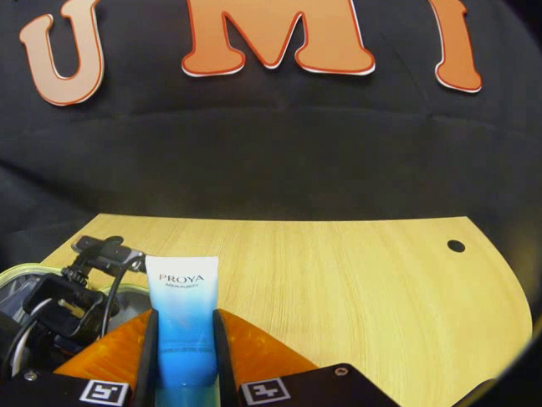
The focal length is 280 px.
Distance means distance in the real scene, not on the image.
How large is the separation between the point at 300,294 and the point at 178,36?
0.557 meters

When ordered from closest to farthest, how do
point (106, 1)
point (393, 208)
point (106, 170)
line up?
point (106, 1)
point (106, 170)
point (393, 208)

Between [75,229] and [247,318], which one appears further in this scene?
[75,229]

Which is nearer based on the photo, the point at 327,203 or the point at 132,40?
the point at 132,40

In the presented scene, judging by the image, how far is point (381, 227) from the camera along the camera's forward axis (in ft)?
2.085

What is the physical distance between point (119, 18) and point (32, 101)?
343 mm

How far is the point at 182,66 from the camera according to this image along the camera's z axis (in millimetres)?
416

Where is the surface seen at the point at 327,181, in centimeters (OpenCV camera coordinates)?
(12.3, -5.1, 57.2)

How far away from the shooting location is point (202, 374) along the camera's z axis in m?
0.101

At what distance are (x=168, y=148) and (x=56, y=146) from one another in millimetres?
315

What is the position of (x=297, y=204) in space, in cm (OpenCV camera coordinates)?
(6.1, 0.3, 61.3)

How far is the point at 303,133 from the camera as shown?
0.504 meters

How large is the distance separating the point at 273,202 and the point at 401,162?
308 millimetres

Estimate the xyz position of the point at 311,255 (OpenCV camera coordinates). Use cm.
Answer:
(8.8, 11.7, 54.6)

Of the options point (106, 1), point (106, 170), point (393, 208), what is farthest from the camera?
point (393, 208)

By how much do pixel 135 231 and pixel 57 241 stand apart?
0.319 metres

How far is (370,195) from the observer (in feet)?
1.944

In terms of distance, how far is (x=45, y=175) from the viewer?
0.556 m

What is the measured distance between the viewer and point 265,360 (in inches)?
3.76

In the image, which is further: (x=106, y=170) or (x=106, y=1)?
(x=106, y=170)

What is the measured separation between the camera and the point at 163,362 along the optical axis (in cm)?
10.2

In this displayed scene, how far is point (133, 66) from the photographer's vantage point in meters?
0.409

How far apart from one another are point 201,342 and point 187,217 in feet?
1.842
